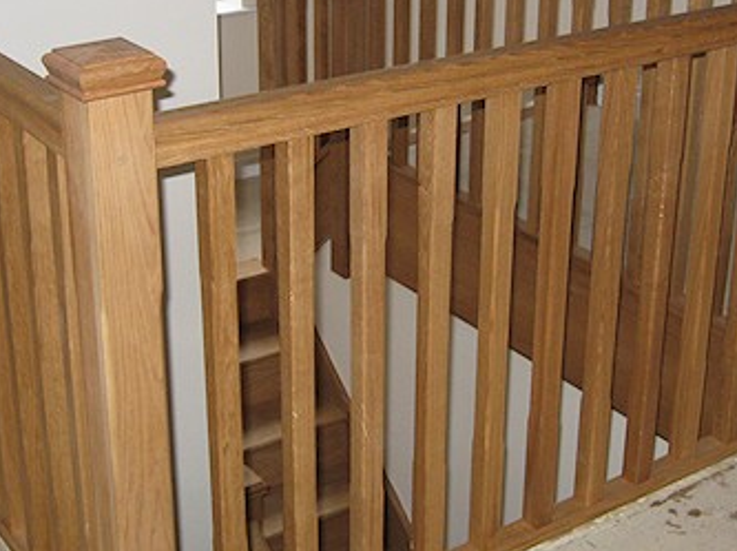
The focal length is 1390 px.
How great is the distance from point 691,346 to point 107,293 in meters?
1.22

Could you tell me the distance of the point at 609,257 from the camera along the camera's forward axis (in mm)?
2344

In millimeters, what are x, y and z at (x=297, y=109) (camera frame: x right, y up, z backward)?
(-94, 221, -1845)

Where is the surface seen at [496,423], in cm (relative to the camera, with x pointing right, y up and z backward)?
(21, -24, -232)

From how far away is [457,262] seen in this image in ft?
12.6

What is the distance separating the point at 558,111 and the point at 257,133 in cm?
54

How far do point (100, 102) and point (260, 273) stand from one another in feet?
9.33

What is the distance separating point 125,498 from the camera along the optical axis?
1.91 meters

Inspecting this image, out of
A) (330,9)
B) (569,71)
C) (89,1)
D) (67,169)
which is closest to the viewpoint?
(67,169)

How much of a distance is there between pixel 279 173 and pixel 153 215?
0.21 meters

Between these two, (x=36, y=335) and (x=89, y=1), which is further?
(x=89, y=1)

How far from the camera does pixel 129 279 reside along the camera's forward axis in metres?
1.78

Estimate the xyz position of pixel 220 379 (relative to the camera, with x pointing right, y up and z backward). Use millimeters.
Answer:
(-209, -146, -1974)

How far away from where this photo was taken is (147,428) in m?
1.89

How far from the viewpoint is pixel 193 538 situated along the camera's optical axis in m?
4.11

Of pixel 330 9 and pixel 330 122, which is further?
pixel 330 9

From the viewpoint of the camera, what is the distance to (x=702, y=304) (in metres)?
2.54

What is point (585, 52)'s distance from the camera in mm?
2108

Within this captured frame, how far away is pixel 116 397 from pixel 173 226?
151 cm

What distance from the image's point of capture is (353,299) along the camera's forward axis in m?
2.06

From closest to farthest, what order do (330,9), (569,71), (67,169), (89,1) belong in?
(67,169) < (569,71) < (89,1) < (330,9)

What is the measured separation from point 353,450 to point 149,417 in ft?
1.38

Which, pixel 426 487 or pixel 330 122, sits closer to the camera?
pixel 330 122
